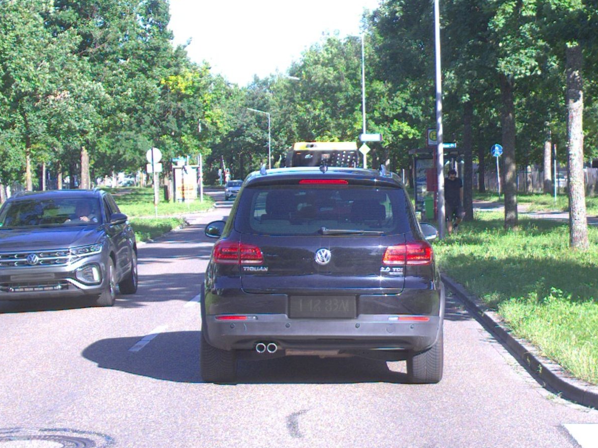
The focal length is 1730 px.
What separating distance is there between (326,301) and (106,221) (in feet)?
39.0

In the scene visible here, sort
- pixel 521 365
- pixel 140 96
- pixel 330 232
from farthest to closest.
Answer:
1. pixel 140 96
2. pixel 521 365
3. pixel 330 232

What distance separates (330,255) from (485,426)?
1.71 m

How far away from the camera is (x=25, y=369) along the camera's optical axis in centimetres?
1494

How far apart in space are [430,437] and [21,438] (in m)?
2.50

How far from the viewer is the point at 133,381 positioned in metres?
13.5

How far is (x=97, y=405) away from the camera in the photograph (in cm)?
1201

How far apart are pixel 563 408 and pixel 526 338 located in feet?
14.4

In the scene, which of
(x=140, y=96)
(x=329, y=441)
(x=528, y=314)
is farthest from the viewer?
(x=140, y=96)

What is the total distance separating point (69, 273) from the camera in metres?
22.5

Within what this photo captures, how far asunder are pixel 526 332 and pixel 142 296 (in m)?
9.02

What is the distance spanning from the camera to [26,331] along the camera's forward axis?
1911cm

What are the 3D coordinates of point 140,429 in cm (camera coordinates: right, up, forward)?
(-99, -128, 1090)

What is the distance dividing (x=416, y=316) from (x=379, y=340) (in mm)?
312

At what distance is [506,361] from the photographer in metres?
15.2

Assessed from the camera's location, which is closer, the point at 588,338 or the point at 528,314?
the point at 588,338

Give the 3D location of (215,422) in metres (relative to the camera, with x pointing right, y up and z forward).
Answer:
(-0.54, -1.27, 11.16)

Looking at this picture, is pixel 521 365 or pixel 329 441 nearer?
pixel 329 441

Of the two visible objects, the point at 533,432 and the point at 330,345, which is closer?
the point at 533,432

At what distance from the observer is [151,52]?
59.8 m

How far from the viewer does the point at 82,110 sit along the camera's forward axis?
4907cm

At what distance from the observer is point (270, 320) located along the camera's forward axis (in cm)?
1215

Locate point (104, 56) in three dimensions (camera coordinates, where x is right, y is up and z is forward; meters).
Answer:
(-6.48, 5.54, 57.98)
